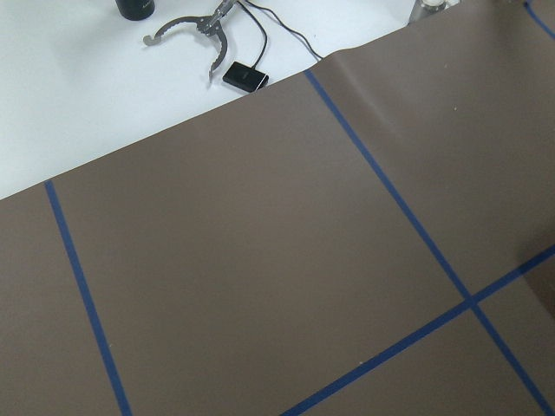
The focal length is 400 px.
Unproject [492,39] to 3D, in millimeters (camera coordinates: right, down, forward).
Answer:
(349, -277, 651)

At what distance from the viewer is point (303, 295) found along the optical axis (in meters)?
0.487

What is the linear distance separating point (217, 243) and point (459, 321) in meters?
0.308

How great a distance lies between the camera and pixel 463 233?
0.521m

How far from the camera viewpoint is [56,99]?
2.365ft

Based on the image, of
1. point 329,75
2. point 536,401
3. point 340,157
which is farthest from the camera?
point 329,75

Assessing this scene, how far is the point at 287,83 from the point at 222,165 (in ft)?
0.551

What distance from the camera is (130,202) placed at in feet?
1.745

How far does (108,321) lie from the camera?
0.472 meters

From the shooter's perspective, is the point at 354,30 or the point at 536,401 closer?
the point at 536,401

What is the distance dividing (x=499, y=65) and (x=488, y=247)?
0.309 m

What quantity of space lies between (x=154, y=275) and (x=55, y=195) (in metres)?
0.179

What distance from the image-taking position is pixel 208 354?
1.508 feet

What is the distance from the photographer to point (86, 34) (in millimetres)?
781

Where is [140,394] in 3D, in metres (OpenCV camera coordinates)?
(-0.151, 0.204, 0.442)

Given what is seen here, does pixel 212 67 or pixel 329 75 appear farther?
pixel 212 67

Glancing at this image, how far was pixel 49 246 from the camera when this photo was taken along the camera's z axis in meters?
0.507

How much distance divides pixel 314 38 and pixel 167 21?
0.292 metres

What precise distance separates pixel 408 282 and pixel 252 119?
0.310 metres

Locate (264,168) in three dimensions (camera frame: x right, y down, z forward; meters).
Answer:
(-0.018, -0.057, 0.554)

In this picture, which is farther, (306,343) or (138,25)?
(138,25)

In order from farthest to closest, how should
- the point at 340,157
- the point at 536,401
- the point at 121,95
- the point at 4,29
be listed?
1. the point at 4,29
2. the point at 121,95
3. the point at 340,157
4. the point at 536,401

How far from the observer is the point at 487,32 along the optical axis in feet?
2.155
